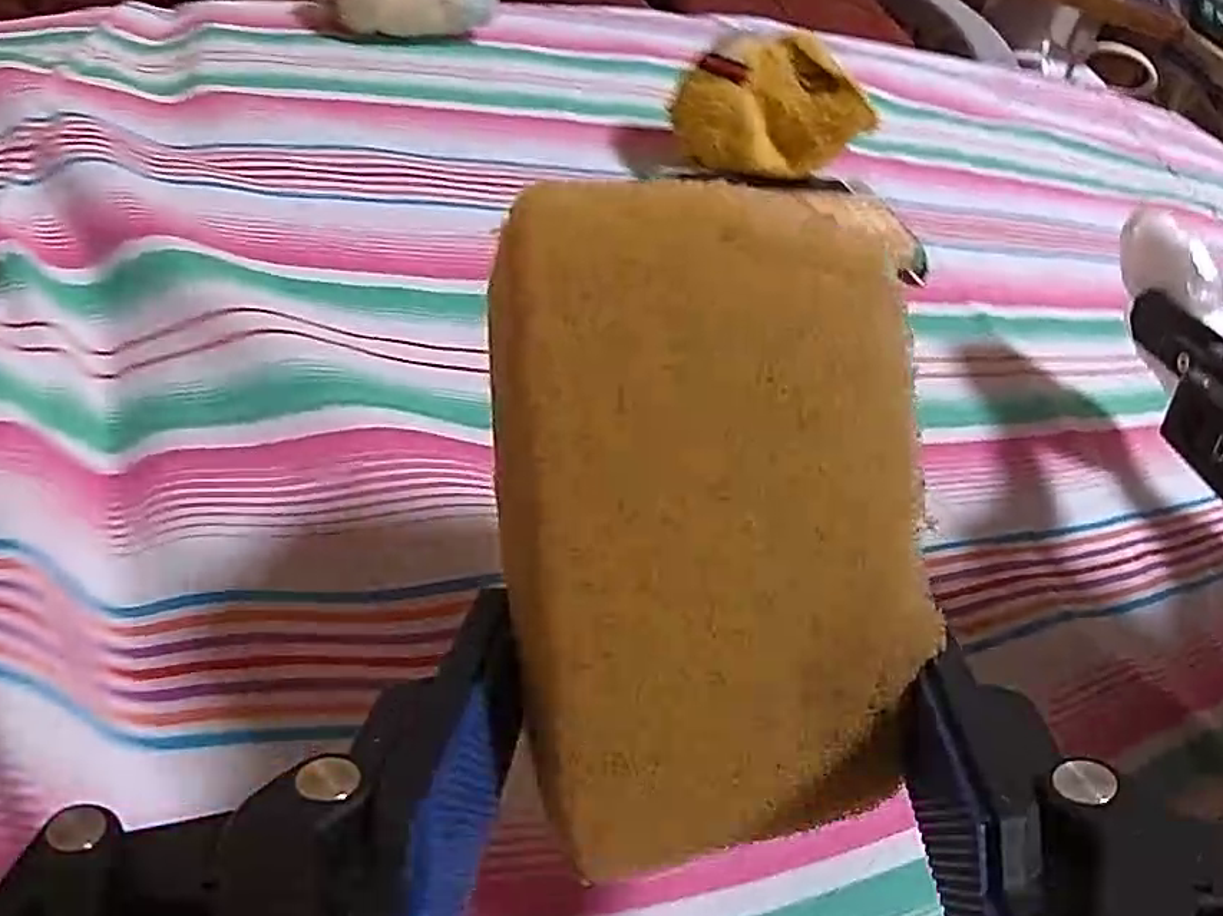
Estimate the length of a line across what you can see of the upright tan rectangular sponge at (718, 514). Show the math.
Real size ~ 5.1 cm
Edge pixels: (501, 539), (919, 491)
Size in the image = sqrt((919 - 501)**2 + (539 - 491)**2) = 421 px
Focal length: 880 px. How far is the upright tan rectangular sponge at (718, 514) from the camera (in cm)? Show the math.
Depth = focal length * real size / size in the image = 880 * 5.1 / 421 = 10.7 cm
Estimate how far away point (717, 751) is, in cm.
9.4
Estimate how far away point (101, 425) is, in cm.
18.1
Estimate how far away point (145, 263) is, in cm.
20.9
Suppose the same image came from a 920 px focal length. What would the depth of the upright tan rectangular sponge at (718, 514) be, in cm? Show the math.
Depth = focal length * real size / size in the image = 920 * 5.1 / 421 = 11.1 cm
